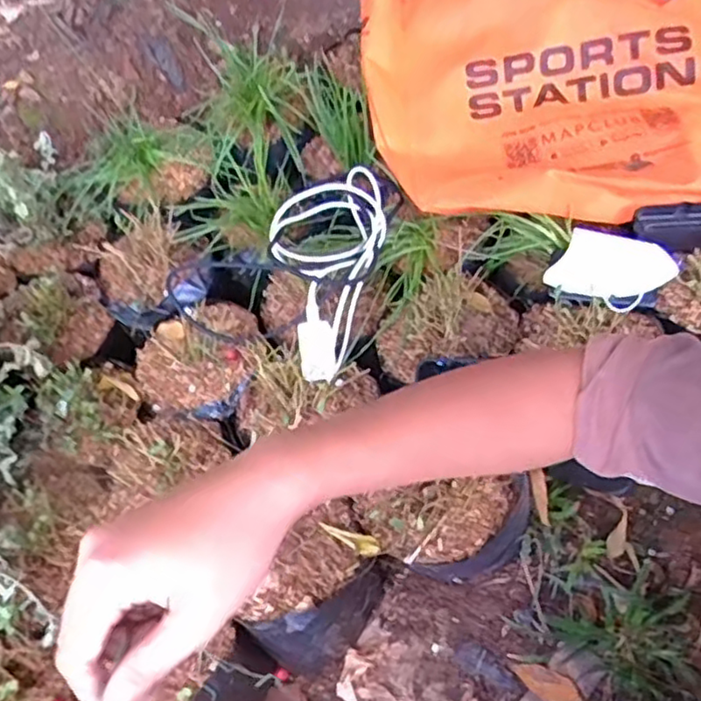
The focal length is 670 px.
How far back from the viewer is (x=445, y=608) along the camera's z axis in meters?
0.720

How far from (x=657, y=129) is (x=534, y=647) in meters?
0.564

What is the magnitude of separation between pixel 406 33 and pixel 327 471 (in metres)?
0.683

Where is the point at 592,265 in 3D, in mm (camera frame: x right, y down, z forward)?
(242, -84, 658)

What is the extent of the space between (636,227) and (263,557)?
58.1cm

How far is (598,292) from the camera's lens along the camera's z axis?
65.0 centimetres

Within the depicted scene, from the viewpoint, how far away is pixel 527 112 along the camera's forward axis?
0.768 metres

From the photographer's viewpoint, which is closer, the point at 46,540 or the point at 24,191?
the point at 46,540

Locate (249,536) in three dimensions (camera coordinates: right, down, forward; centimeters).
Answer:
(-4.4, 8.2, 29.4)

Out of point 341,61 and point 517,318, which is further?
point 341,61

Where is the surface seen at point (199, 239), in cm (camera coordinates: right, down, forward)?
(-18.4, -13.6, 84.1)

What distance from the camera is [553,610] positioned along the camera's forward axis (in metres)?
0.688

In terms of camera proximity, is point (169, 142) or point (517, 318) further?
point (169, 142)

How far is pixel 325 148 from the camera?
0.874 meters

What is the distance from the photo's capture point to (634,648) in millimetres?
641

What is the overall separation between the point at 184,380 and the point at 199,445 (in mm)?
84

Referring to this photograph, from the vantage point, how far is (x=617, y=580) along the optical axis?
684 millimetres

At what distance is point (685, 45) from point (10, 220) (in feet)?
2.645

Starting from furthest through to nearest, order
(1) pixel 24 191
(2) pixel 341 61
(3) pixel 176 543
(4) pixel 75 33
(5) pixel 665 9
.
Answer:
(4) pixel 75 33 → (2) pixel 341 61 → (1) pixel 24 191 → (5) pixel 665 9 → (3) pixel 176 543

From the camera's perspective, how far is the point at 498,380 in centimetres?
36.3

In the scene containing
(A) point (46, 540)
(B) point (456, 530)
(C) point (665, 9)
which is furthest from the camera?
(C) point (665, 9)

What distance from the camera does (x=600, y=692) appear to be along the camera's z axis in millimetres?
639

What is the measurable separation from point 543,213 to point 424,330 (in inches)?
7.13
